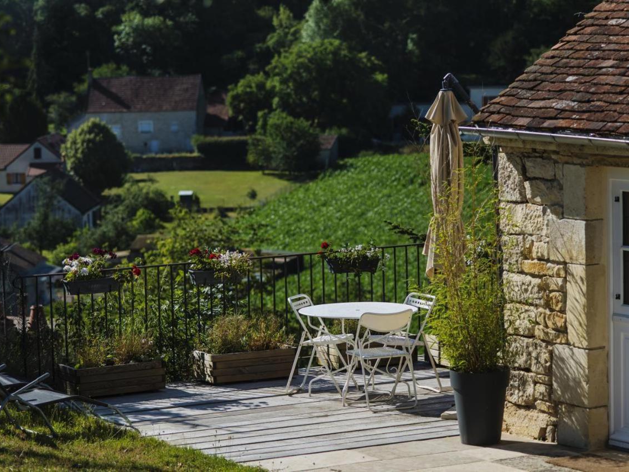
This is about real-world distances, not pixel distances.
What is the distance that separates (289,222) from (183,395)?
210 ft

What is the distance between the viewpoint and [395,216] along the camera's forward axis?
71056mm

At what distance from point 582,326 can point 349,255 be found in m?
4.60

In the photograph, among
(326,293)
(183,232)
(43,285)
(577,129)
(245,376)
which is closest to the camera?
(577,129)

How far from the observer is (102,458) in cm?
1057

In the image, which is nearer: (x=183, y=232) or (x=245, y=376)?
(x=245, y=376)

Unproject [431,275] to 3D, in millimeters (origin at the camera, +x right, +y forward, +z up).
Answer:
(941, 13950, -315)

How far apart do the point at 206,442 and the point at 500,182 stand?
9.03 ft

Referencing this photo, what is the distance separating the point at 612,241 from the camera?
442 inches

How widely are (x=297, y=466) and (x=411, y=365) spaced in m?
2.84

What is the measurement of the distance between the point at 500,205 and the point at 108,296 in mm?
6325

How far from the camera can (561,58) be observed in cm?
1227

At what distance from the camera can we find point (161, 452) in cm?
1093

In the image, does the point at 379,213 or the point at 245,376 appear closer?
the point at 245,376

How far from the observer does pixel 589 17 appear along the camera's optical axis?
12771 mm

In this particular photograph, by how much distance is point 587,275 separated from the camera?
11.2m

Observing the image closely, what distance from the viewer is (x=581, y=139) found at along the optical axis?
10.6 meters

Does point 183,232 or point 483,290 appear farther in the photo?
point 183,232

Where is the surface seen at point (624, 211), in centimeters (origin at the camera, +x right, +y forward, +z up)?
(198, 1111, 16)

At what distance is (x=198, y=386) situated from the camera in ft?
48.9

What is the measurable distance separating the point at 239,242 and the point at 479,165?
24.0 metres

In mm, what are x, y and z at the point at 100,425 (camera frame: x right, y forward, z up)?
(-1470, 11971, -1306)

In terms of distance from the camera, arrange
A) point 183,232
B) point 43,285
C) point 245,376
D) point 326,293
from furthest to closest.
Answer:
1. point 43,285
2. point 326,293
3. point 183,232
4. point 245,376
